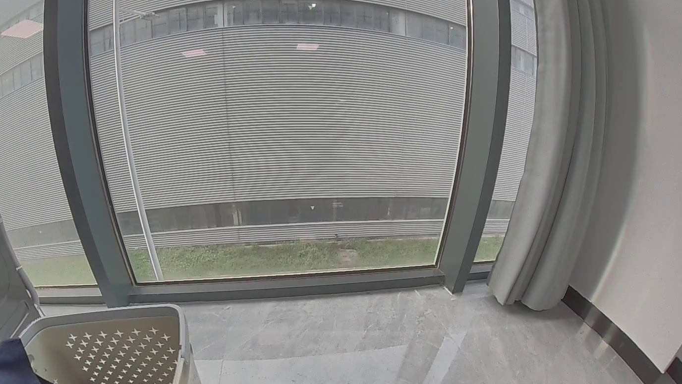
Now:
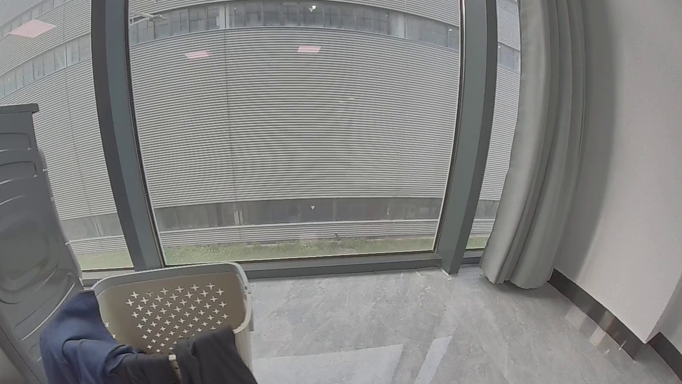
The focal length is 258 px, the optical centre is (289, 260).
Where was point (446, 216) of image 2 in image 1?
[451, 226]
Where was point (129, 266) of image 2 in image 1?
[94, 283]
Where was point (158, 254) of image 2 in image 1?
[127, 271]
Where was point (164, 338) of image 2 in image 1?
[112, 381]
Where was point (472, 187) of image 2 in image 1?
[481, 196]
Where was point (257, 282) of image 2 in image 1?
[234, 304]
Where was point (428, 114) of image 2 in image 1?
[433, 116]
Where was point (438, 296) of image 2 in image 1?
[440, 322]
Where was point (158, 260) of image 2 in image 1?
[127, 277]
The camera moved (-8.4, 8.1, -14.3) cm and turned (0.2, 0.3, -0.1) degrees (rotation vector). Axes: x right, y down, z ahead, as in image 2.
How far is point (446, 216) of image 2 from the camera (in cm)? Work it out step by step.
In image 1: (451, 226)
Lens distortion: too large to triangulate
Depth by eye ~ 116.8 cm
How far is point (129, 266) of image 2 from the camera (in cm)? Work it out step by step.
In image 1: (94, 283)
Lens distortion: too large to triangulate
Depth by eye ~ 118.3 cm
